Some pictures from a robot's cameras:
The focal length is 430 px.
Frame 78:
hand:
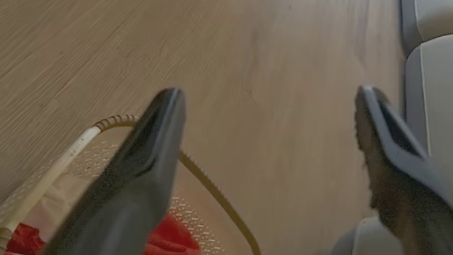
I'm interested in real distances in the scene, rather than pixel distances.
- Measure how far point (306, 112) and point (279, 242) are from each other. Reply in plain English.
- ~13.5 inches
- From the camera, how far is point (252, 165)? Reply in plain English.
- Its depth is about 34.0 inches.
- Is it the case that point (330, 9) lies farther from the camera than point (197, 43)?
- yes
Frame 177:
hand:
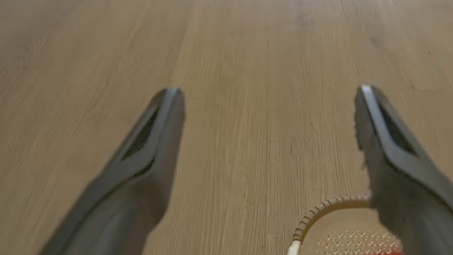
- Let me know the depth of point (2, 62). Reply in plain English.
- Around 35.2 inches.
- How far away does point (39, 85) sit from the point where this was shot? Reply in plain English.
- Close to 33.4 inches.
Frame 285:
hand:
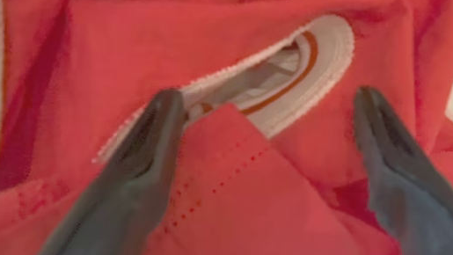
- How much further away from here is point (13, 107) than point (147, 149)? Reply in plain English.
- Depth difference is 1.0 inches.
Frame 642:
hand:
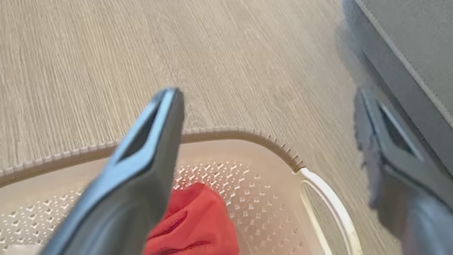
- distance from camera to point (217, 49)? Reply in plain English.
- It's about 26.0 inches away.
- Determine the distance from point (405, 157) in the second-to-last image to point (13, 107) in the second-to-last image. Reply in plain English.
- That's roughly 3.7 inches.
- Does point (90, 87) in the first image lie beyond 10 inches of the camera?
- yes
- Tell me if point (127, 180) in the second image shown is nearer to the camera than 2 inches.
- no
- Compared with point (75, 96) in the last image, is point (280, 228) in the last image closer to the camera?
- yes
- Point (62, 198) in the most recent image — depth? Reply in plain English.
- About 15.3 inches from the camera.
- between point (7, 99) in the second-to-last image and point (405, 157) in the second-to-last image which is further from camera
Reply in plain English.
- Point (7, 99) in the second-to-last image, I'd say.
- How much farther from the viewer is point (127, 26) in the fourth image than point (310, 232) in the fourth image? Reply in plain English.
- Just about 9.6 inches.
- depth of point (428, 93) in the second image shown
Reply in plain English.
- Point (428, 93) in the second image shown sits about 31.7 inches away.
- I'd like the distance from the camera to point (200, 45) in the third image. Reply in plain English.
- I'd say 3.8 inches.
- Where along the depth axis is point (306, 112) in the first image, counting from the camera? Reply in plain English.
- Roughly 42.4 inches.
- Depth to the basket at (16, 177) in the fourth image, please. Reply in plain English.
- Depth: 13.5 inches.
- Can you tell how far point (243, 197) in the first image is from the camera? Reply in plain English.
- About 32.2 inches.
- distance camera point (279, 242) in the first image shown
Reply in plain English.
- Its depth is about 34.0 inches.
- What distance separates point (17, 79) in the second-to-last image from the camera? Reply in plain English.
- Approximately 4.4 inches.
